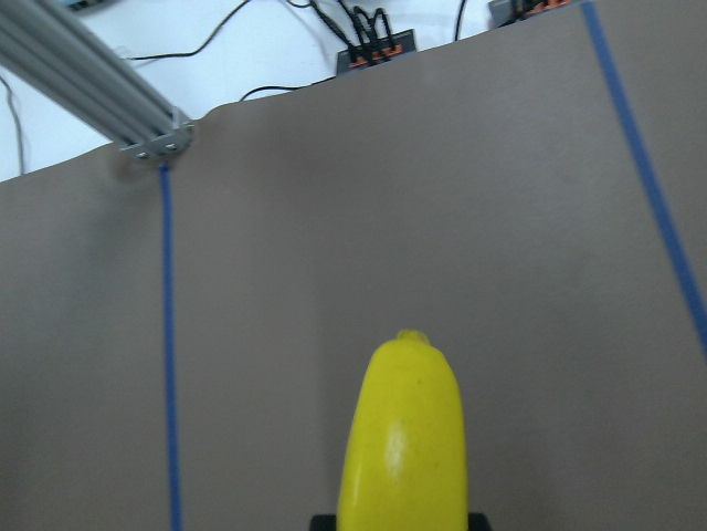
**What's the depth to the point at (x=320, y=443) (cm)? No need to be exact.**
37

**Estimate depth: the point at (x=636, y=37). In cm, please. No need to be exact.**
39

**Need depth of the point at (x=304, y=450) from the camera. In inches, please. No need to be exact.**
15

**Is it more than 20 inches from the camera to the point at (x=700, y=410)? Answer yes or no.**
No.

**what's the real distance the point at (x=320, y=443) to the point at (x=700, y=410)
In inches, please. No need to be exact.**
10

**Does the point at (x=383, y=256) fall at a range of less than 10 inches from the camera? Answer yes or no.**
No.

